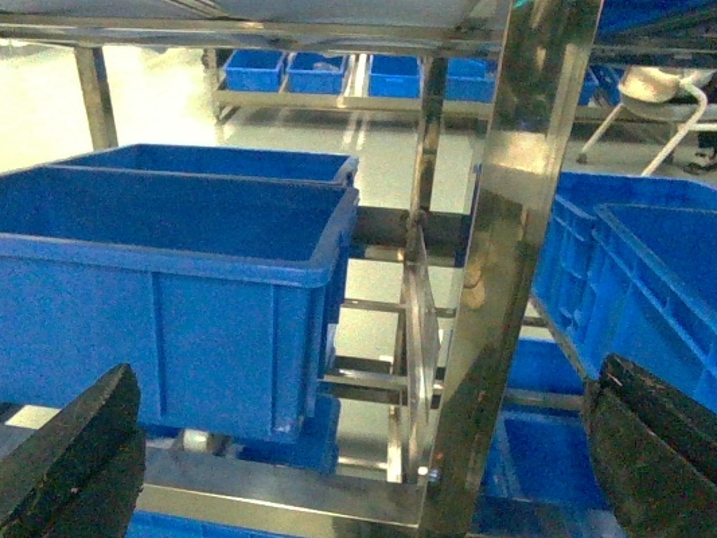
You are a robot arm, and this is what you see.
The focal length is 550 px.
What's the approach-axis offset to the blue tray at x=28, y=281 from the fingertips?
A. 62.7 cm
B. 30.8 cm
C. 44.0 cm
B
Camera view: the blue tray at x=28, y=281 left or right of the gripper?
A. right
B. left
B
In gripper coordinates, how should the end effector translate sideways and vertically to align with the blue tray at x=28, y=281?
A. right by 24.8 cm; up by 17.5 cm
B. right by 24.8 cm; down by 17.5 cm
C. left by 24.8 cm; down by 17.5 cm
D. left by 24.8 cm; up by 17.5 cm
C
